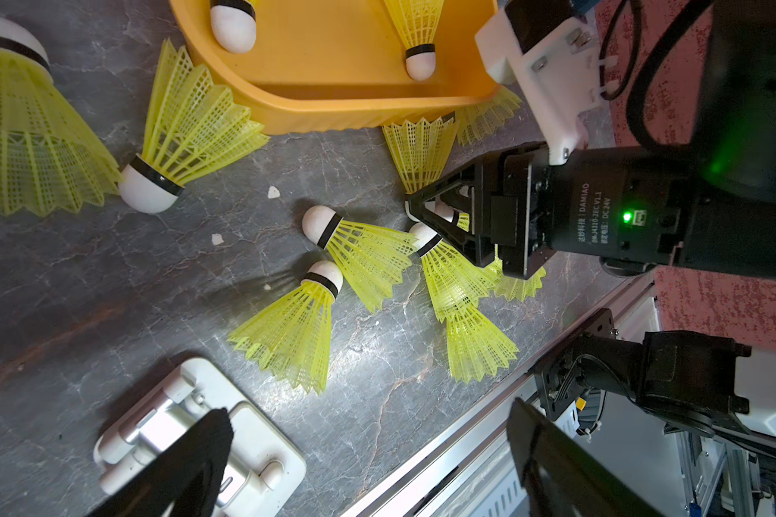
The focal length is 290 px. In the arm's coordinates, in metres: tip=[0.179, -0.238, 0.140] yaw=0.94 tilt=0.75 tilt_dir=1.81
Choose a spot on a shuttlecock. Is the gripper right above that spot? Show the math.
Shuttlecock: at (30, 137)
Where the gripper would land: (300, 365)
Error right in the picture ≈ -0.117 m
Error up in the picture ≈ 0.104 m
Picture right, in the arm's axes = (cos(yaw), sin(yaw)) = (cos(0.94), sin(0.94)) = (0.590, 0.808)
Picture up, in the arm's axes = (-sin(yaw), cos(yaw)) = (-0.808, 0.590)
Move = error right × picture right + error up × picture up = -0.117 × (0.590, 0.808) + 0.104 × (-0.808, 0.590) = (-0.153, -0.033) m
Goal = tip + move = (0.179, -0.238) + (-0.153, -0.033) = (0.026, -0.271) m
Length of the move = √((-0.153)² + (-0.033)²) = 0.157 m
Lined up (within 0.02 m)? 0.157 ≥ 0.02, so no
